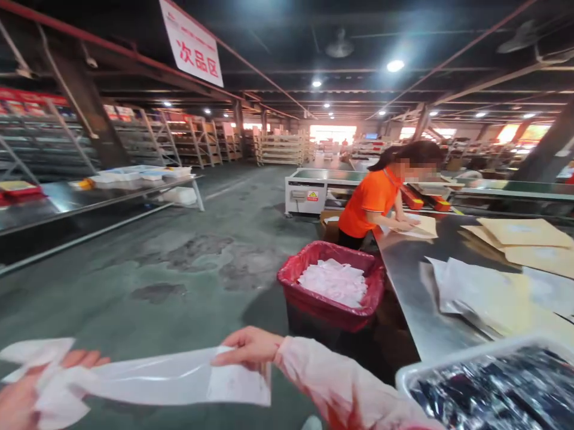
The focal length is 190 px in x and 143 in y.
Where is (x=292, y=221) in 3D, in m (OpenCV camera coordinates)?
(0.093, 0.120, 2.790)

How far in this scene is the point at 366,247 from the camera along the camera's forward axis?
1.742 metres

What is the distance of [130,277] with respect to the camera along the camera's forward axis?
69.38 inches

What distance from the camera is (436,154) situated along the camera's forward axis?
2.704 ft

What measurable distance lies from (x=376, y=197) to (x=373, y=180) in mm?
132

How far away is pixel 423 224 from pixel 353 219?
0.474 m

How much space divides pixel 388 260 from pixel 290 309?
68.5cm

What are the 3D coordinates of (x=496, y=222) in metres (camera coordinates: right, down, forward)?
(1.291, 0.058, 1.068)

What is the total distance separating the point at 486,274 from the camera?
27.61 inches

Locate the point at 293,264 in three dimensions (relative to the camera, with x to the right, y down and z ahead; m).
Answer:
(0.035, 0.340, 0.974)

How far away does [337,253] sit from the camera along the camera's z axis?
115.7 centimetres

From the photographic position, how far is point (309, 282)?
102.9 cm

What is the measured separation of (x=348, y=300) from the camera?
884mm

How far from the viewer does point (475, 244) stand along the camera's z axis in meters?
1.132

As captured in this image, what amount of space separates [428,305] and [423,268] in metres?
0.238

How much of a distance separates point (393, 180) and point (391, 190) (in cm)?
7.1

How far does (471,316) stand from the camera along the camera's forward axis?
577mm

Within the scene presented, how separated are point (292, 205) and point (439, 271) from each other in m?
2.123
